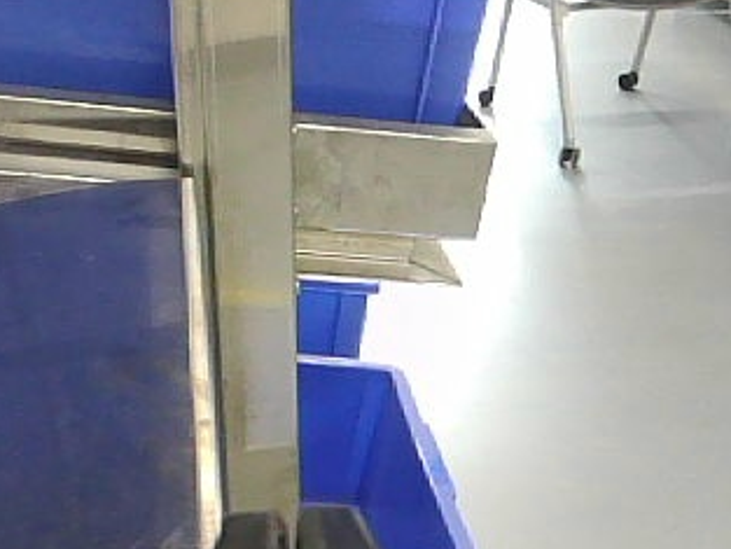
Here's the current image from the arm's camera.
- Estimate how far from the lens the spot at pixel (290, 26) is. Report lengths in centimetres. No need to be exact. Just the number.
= 62
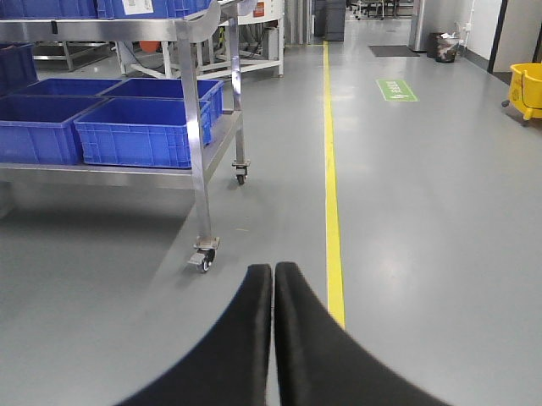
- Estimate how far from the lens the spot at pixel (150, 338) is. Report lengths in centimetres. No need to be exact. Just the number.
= 132
